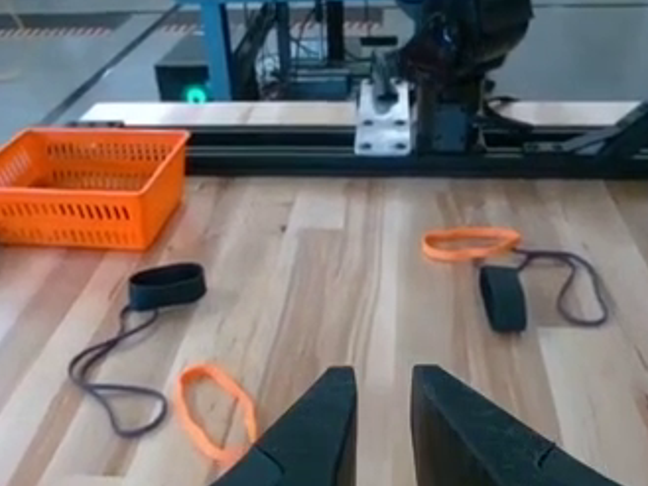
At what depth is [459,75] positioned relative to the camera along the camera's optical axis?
0.527 meters

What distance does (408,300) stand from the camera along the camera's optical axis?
429 mm

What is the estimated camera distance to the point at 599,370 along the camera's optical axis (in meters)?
0.364

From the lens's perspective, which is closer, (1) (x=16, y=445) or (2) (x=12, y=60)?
(1) (x=16, y=445)

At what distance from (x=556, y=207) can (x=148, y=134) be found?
1.133 feet

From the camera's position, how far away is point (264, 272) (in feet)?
1.522

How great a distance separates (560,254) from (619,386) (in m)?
0.130

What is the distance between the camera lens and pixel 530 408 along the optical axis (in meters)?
0.341

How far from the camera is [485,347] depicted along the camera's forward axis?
385 millimetres

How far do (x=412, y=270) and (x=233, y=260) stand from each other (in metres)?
0.133

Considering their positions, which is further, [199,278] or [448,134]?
[448,134]

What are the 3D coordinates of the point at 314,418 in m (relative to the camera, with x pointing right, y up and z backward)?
(-0.001, -0.023, -0.081)

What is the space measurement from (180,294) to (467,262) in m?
0.204

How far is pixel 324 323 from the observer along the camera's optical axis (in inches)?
16.18

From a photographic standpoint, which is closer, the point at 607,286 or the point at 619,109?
the point at 607,286

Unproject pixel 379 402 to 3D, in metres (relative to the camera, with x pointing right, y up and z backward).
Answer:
(0.031, -0.089, -0.351)

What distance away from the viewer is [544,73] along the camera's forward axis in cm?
312.7

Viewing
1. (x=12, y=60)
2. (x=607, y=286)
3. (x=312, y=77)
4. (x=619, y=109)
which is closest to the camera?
(x=607, y=286)

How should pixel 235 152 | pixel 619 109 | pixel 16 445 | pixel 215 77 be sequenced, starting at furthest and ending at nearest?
pixel 215 77
pixel 619 109
pixel 235 152
pixel 16 445

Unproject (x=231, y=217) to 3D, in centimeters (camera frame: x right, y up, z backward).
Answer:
(-7.7, 2.0, -53.3)

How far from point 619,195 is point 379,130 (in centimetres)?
22.0

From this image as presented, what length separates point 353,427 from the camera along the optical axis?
0.269ft

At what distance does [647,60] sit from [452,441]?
143.78 inches
